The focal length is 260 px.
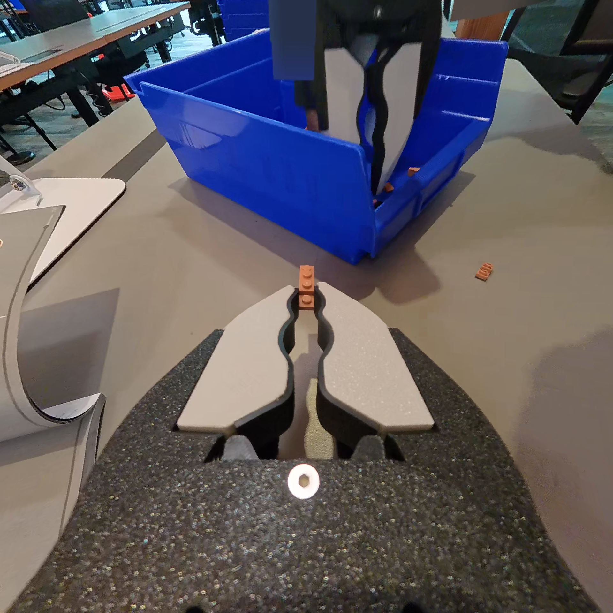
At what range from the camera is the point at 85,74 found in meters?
1.464

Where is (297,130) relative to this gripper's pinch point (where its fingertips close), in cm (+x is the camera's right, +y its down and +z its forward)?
(-0.5, -9.6, 1.0)

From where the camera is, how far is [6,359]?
124mm

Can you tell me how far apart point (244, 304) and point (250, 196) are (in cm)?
11.7

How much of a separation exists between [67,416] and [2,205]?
1.122 ft

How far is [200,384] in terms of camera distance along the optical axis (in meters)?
0.074

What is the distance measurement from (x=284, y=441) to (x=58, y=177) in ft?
1.575

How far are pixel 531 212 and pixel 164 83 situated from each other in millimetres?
393

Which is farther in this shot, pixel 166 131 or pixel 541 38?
pixel 541 38

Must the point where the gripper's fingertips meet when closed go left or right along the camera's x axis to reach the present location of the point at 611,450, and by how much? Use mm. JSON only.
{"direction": "right", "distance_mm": 162}

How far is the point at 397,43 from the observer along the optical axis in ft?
0.550

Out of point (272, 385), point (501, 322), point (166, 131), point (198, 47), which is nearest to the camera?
point (272, 385)

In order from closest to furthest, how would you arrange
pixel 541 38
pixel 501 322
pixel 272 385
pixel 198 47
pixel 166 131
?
pixel 272 385, pixel 501 322, pixel 166 131, pixel 541 38, pixel 198 47

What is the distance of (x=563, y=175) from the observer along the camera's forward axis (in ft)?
0.894

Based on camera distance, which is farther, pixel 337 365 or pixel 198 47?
pixel 198 47

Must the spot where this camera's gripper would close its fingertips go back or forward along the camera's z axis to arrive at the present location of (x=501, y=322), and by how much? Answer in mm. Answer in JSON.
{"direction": "forward", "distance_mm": 39}

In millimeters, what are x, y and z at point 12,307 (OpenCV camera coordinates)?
(-152, 0, 133)

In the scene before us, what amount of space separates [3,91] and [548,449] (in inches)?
86.91

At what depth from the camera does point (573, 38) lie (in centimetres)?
59.8

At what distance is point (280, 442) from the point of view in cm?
15.1

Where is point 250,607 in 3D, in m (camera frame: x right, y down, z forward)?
(-0.008, 0.043, 0.036)

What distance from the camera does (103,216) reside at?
302 millimetres

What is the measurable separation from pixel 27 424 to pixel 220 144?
231 mm

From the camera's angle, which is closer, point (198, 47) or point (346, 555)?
point (346, 555)

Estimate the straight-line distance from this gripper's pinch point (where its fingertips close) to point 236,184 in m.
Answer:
0.173

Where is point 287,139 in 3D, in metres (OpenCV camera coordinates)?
(-0.012, -0.106, 0.163)

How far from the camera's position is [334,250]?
0.737 feet
